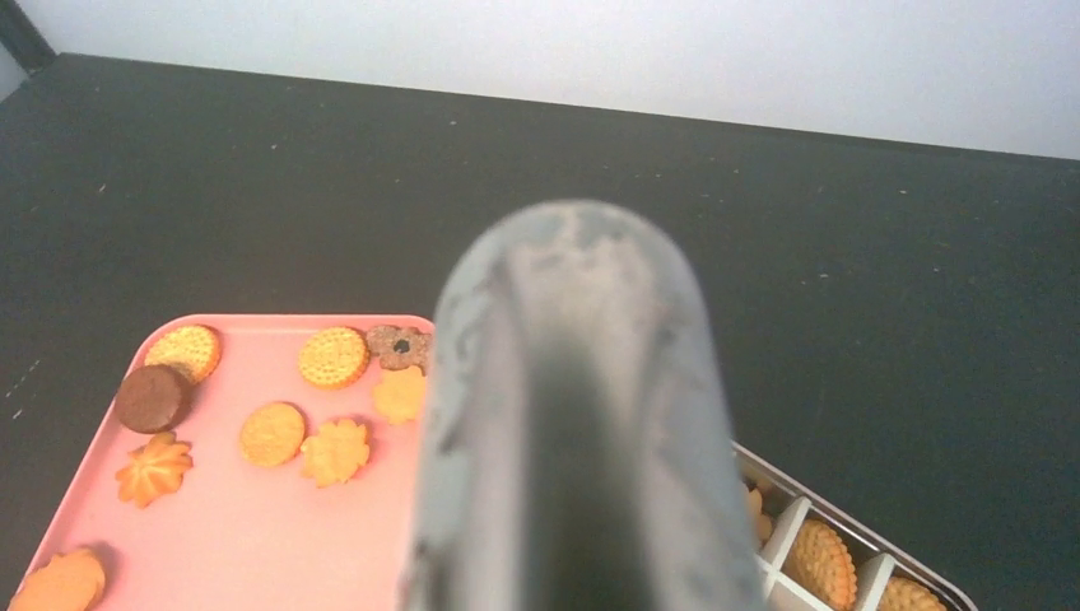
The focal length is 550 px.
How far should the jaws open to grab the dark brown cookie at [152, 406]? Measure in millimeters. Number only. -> 45
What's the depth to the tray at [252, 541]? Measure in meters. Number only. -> 0.317
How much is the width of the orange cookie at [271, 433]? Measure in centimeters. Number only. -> 4.1
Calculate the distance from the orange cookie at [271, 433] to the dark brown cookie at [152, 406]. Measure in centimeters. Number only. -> 7.7
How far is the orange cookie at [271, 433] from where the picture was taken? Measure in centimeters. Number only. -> 34.8
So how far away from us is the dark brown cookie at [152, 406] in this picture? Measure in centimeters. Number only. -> 34.5
